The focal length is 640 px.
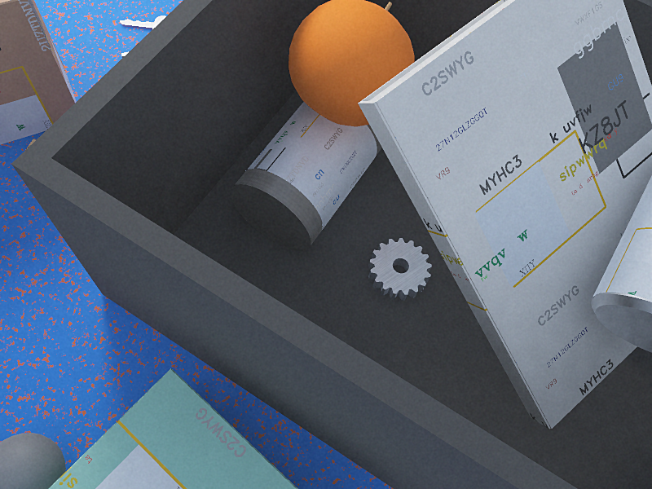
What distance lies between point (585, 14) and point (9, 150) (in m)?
0.424

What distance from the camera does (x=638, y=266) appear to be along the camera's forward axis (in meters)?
0.322

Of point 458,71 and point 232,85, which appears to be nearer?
point 458,71

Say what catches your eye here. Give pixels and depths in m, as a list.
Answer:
- gear (394,279): 0.457 m
- bottle (303,177): 0.426 m

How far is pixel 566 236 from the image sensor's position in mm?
357

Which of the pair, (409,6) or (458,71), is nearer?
(458,71)

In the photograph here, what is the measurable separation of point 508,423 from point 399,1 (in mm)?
315

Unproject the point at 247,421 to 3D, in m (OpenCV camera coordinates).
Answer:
(-0.052, 0.118, 0.423)

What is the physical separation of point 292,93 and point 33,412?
31.2 cm

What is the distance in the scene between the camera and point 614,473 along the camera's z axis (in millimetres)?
419

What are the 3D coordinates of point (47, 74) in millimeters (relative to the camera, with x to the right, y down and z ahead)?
(-203, -124, 464)

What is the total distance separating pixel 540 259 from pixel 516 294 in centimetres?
2.4

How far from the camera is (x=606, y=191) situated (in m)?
0.363

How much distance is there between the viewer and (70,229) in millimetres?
343

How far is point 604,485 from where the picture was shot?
0.416 m

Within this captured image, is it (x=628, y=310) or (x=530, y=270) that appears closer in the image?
(x=628, y=310)

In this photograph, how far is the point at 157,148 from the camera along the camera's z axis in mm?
389

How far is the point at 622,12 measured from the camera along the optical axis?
343 millimetres
